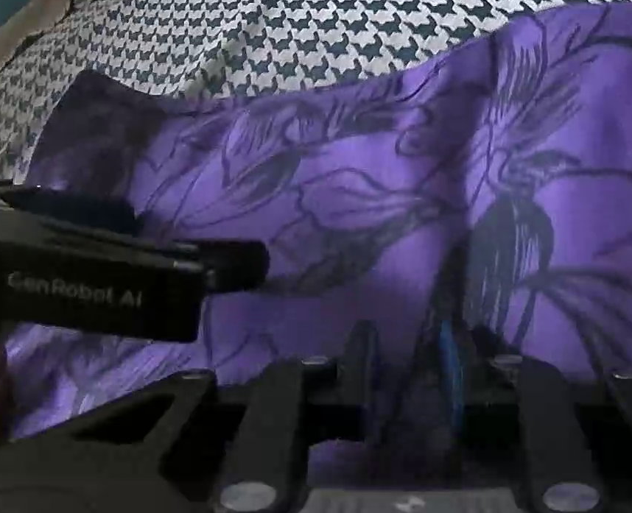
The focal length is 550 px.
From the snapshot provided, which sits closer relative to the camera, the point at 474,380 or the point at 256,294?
the point at 474,380

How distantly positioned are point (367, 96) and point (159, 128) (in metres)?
0.13

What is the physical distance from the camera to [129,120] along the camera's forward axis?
11.59 inches

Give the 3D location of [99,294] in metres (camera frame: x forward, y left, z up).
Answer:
(0.146, 0.061, -0.012)

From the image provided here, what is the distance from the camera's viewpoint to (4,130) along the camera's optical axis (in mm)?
415

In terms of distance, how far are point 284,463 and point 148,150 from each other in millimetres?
242

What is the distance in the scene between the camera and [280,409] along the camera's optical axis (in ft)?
0.26

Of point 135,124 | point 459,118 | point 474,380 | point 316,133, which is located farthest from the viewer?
point 135,124

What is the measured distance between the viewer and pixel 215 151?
0.25m

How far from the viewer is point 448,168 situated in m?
0.17

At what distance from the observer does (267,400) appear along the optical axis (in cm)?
8.3

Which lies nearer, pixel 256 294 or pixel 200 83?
pixel 256 294

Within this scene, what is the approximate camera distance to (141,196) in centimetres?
25.6

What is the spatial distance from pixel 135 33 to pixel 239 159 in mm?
265

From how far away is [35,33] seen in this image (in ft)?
1.81

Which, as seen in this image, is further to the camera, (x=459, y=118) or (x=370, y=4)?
(x=370, y=4)

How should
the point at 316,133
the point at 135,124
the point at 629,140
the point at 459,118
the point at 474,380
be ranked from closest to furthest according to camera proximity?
the point at 474,380 → the point at 629,140 → the point at 459,118 → the point at 316,133 → the point at 135,124

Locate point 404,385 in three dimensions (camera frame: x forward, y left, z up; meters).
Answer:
(0.140, -0.022, -0.034)

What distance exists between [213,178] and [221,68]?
11.5cm

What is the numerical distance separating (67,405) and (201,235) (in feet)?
0.28

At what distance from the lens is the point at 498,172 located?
156 mm

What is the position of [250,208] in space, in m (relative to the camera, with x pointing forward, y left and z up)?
(0.214, 0.026, 0.018)

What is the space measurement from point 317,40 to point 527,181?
7.71 inches
